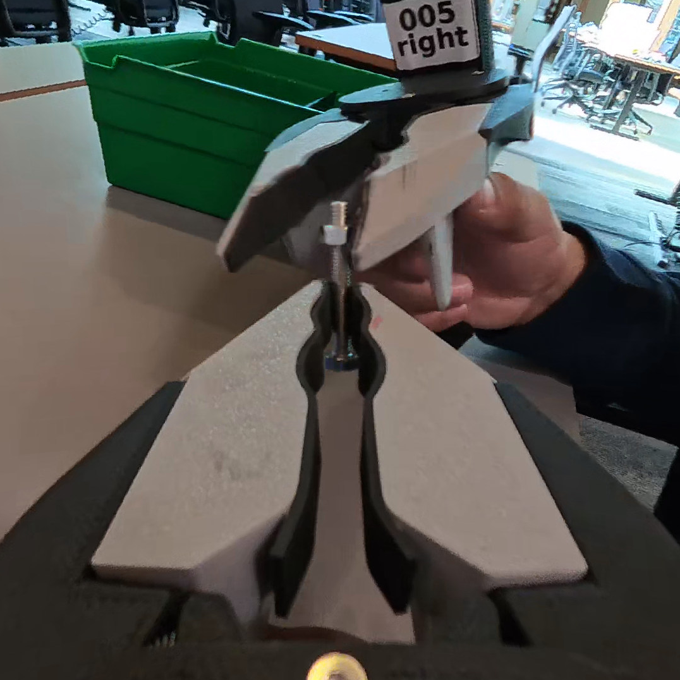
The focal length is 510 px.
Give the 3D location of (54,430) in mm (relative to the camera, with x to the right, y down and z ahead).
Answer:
(-122, 38, 220)

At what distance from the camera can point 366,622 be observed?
181 mm

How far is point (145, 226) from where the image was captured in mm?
378

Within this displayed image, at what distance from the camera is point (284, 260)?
379 mm

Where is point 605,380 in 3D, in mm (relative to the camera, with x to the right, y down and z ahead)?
(174, 25, 332)

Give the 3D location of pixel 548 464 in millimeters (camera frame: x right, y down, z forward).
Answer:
(33, 19, 79)

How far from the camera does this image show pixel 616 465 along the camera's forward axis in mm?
1402

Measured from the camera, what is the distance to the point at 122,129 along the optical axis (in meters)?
0.383

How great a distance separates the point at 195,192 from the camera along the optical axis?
402 millimetres

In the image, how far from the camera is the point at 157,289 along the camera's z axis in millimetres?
316

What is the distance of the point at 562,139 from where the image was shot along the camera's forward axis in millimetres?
4799

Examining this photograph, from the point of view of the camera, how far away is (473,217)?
0.218m
